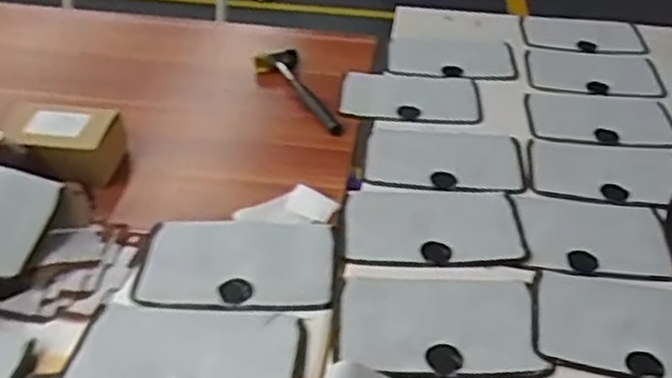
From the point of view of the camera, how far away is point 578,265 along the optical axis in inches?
31.98

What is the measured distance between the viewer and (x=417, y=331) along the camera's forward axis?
2.391ft

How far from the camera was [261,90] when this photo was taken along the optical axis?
111.2 cm

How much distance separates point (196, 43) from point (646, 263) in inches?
30.24

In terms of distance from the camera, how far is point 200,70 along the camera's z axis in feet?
3.813

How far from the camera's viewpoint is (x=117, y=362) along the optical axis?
685 mm

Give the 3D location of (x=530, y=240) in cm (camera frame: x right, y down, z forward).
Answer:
(23.5, 6.2, 85.7)

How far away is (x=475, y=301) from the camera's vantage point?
770mm

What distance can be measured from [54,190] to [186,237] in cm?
15.0

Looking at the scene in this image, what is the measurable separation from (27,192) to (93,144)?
12.2 centimetres

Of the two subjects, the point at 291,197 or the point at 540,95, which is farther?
the point at 540,95

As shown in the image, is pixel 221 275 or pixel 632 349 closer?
pixel 632 349

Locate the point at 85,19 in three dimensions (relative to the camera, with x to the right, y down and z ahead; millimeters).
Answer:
(-412, -279, 1223)

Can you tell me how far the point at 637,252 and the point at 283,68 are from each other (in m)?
0.597

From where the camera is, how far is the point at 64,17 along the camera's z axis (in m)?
1.235

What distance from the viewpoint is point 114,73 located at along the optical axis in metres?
1.117

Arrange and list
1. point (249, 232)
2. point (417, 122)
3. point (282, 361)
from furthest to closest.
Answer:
point (417, 122) > point (249, 232) > point (282, 361)

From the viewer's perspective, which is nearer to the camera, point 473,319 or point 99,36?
point 473,319

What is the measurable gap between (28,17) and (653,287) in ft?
3.486

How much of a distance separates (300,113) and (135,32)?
351 millimetres

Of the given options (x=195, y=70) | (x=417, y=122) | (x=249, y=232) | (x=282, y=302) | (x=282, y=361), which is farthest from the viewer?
(x=195, y=70)

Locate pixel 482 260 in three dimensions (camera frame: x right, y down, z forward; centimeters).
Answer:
(16.8, 8.2, 81.5)

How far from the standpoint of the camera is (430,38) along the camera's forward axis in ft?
4.226
